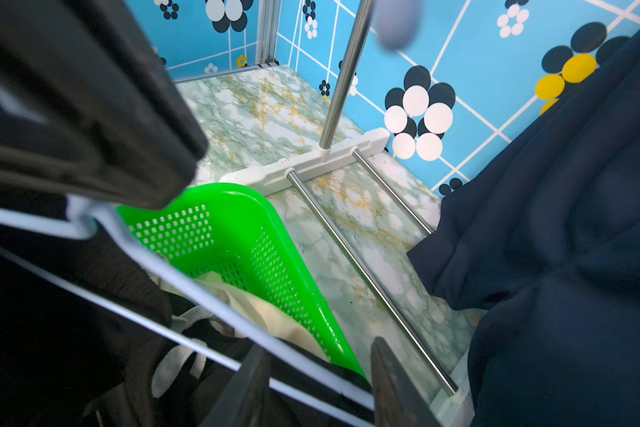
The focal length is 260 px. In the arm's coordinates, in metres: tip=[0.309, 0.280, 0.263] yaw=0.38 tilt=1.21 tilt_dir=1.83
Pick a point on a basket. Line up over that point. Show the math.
Basket: pixel (249, 235)
Going straight down, the gripper lands at: (246, 416)
Offset right in the image ≈ -0.032 m
Offset up in the image ≈ 0.167 m
Image right, in the arm's axes = (cos(yaw), sin(yaw)) = (cos(0.38), sin(0.38)) = (0.929, 0.371)
Image up, in the arm's axes = (-sin(yaw), cos(yaw)) = (-0.371, 0.929)
Move = offset right × image right + offset up × image up = -0.032 × (0.929, 0.371) + 0.167 × (-0.371, 0.929) = (-0.092, 0.143) m
New position = tip + move = (0.309, 0.280) + (-0.092, 0.143) = (0.217, 0.423) m
Distance to move = √((-0.092)² + 0.143²) = 0.170 m
Already lined up (within 0.02 m)? 0.170 ≥ 0.02, so no
